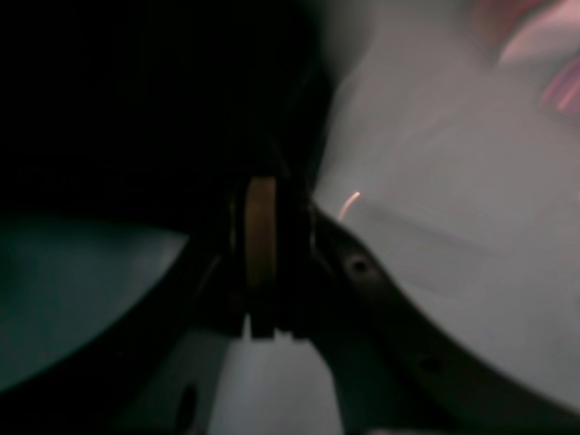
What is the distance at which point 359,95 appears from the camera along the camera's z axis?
0.28 meters

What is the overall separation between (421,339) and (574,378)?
0.28 metres

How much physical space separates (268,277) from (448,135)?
0.780ft

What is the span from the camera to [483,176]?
28.3 centimetres

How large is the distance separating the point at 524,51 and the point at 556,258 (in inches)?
6.23

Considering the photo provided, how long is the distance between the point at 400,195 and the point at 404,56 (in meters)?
0.10

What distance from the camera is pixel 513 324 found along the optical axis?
0.26 meters

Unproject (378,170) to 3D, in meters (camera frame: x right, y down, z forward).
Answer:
(0.063, -0.034, 0.268)

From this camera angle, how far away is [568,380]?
0.26 metres

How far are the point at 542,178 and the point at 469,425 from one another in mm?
305

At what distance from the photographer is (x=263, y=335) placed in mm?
99

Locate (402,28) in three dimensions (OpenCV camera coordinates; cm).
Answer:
(8.1, -13.6, 27.2)

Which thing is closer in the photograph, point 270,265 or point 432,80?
point 270,265

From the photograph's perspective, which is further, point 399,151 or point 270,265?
point 399,151

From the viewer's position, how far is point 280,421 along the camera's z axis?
219 millimetres

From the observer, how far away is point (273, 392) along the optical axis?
0.729ft

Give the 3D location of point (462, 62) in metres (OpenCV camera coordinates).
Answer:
(0.130, -0.117, 0.286)

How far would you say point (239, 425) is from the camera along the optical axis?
0.701ft

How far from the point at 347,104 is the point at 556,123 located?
17.2 centimetres

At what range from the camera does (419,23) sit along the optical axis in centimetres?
27.3
